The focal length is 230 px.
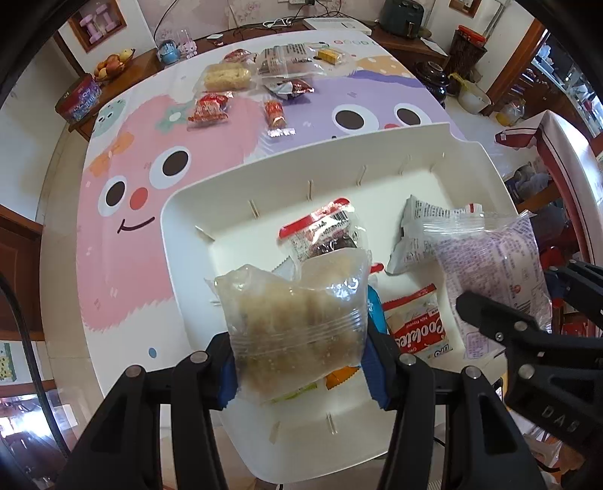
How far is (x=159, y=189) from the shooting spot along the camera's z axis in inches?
10.08

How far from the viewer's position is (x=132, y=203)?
25.3 centimetres

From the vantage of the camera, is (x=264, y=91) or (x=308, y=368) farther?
(x=264, y=91)

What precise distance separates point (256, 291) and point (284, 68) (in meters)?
0.328

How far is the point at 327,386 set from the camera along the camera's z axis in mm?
199

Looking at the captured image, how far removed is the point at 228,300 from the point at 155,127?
1.198ft

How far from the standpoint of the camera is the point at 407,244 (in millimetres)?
217

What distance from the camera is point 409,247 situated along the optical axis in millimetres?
216

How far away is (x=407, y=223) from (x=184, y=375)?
0.228 metres

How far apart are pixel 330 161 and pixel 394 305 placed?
6.05 inches

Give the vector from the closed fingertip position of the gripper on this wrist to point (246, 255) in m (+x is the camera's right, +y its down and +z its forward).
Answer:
(-0.054, -0.035, 0.103)

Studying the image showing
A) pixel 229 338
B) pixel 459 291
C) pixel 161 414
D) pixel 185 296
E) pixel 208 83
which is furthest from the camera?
pixel 208 83

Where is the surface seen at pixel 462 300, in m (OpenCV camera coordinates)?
(0.094, 0.026, 0.108)

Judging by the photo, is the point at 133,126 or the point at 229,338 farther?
the point at 133,126

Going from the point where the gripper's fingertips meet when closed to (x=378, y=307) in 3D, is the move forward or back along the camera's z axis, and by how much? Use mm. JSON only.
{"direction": "forward", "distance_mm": 68}

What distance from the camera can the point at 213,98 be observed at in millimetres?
252

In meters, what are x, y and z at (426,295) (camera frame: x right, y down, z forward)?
(0.132, 0.041, 0.215)

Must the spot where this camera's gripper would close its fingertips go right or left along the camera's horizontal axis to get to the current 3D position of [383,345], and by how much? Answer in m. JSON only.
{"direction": "right", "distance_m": 0.033}

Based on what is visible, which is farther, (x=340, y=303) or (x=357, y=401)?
(x=357, y=401)

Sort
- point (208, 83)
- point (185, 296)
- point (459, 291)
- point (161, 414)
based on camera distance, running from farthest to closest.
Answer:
1. point (208, 83)
2. point (161, 414)
3. point (185, 296)
4. point (459, 291)

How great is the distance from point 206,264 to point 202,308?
5.6 centimetres

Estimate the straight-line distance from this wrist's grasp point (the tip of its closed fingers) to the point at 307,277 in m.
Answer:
0.046

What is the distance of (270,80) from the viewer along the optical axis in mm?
265

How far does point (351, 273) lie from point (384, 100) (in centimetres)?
33.6

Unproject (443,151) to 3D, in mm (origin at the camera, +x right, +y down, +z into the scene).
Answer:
(174, -126, 221)

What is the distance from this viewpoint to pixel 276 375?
0.279 feet

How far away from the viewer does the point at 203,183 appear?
0.161 meters
